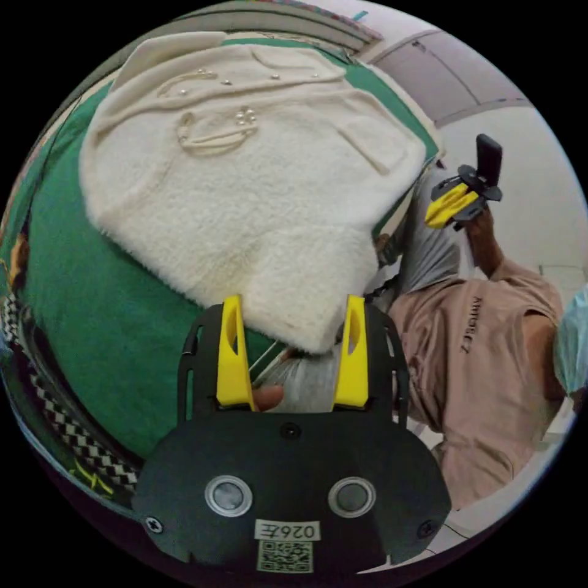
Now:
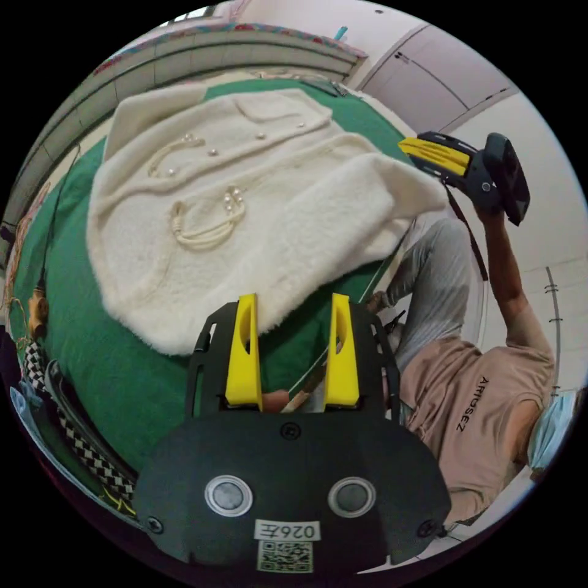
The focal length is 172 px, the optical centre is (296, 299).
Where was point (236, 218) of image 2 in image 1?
[248, 131]
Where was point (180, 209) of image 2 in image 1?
[188, 120]
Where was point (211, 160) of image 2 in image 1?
[224, 87]
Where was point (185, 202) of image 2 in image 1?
[195, 114]
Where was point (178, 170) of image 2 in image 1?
[190, 91]
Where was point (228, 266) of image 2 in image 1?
[237, 171]
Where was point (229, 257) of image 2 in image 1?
[239, 163]
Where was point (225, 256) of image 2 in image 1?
[234, 162]
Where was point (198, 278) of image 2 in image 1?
[200, 181]
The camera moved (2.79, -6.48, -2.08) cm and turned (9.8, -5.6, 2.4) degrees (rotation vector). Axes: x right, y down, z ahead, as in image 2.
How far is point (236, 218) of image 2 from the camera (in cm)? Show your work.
In image 1: (248, 131)
Lens distortion: too large to triangulate
Depth: about 19.6 cm
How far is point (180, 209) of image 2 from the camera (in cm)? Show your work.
In image 1: (188, 120)
Lens distortion: too large to triangulate
Depth: about 17.3 cm
